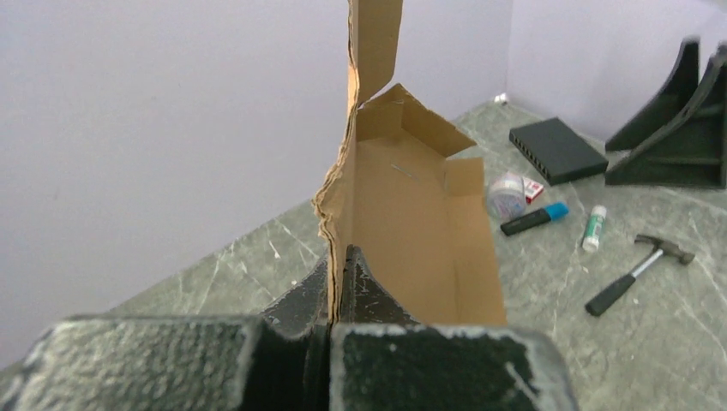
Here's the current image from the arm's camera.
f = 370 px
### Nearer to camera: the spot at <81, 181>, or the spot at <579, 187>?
The spot at <81, 181> is nearer.

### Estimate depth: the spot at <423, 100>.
The spot at <423, 100> sits about 773mm away.

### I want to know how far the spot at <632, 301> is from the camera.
That's 469mm.

